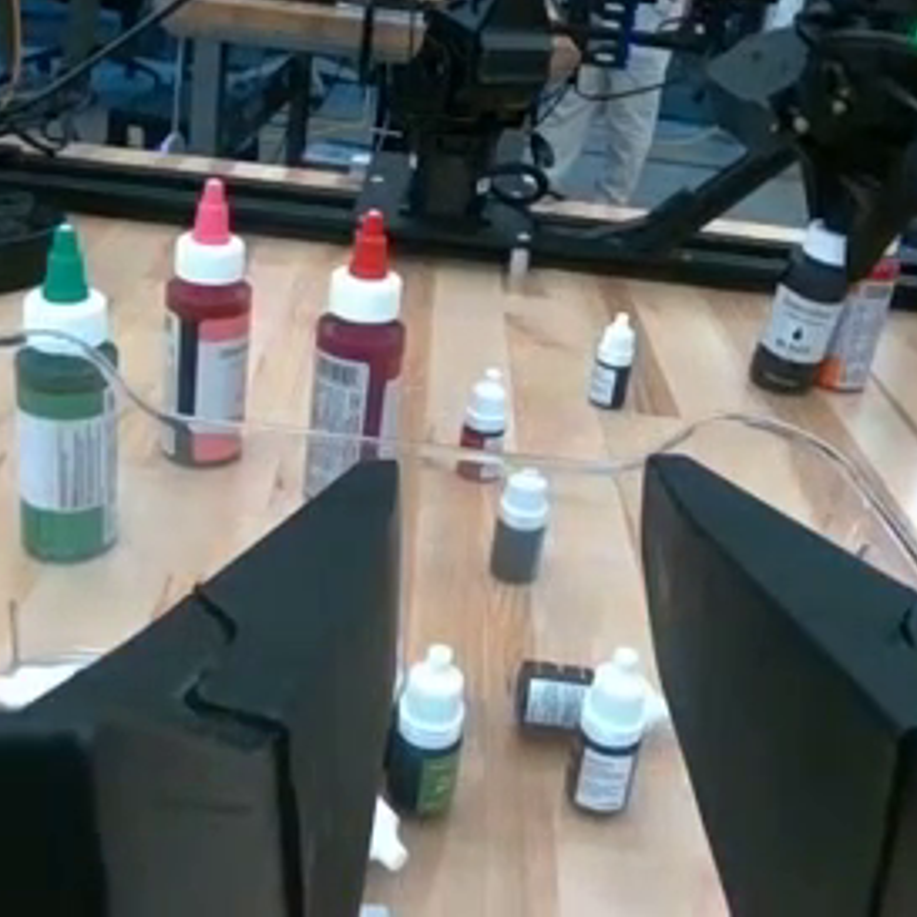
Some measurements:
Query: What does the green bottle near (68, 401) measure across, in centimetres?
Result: 3.1
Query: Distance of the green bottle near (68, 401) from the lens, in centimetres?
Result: 37.0
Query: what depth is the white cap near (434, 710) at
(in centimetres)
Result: 29.6
